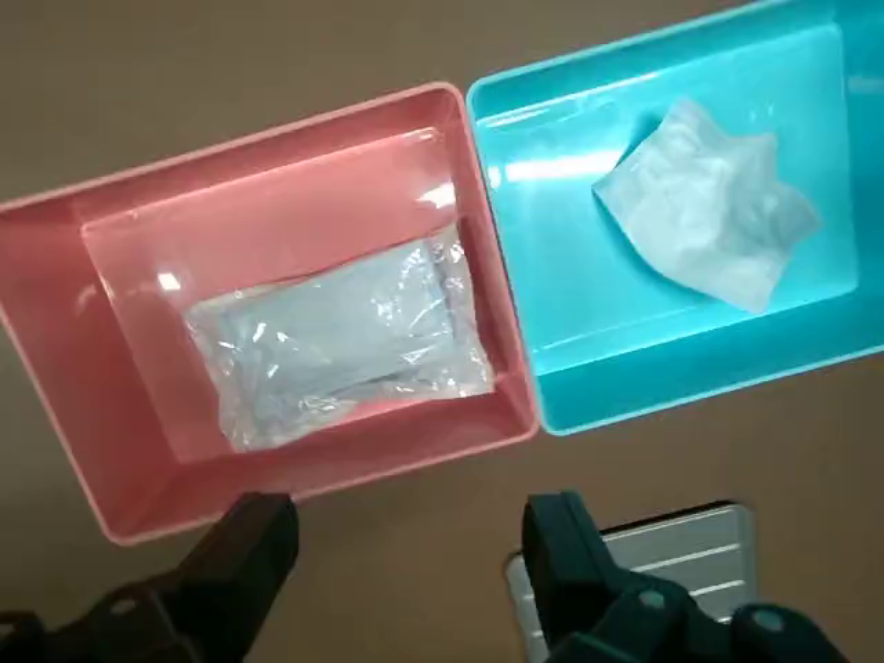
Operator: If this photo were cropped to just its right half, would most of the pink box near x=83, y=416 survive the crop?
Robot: No
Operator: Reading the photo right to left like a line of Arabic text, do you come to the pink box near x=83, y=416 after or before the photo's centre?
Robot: After
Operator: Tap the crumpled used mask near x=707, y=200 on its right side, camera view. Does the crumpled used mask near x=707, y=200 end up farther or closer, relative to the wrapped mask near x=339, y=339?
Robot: Closer
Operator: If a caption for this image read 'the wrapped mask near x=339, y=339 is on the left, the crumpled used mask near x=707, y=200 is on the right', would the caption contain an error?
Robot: No
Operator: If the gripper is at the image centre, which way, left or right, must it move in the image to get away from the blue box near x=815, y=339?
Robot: Left
